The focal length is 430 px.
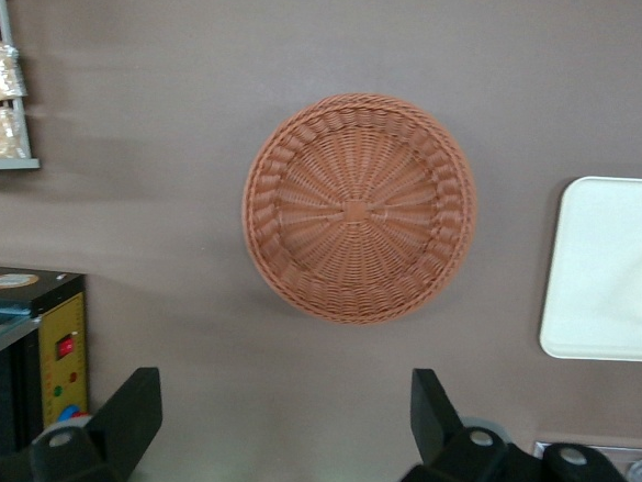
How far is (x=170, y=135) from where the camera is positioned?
57.2 cm

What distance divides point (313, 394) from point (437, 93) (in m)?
0.47

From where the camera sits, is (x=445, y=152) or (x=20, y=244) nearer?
(x=445, y=152)

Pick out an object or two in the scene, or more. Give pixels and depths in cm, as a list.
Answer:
- basket (359, 208): 57.9 cm
- tray (604, 267): 60.2 cm

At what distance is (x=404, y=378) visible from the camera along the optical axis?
2.105 ft

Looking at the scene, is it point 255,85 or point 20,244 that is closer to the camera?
point 255,85

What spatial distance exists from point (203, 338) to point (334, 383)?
20.7 centimetres

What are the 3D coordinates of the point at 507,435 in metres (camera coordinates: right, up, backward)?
(0.290, -0.303, -0.660)

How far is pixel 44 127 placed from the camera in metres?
0.57

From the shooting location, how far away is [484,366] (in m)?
0.64

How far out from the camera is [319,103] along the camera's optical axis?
0.51m

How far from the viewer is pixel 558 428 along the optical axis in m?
0.66

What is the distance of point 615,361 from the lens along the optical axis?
2.077ft

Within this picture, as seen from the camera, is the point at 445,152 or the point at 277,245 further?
the point at 277,245

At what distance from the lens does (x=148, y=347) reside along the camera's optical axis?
2.084 ft

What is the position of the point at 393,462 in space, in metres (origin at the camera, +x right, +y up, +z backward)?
(0.115, -0.351, -0.671)

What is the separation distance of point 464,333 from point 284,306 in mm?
267

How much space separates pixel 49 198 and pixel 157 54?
250 mm
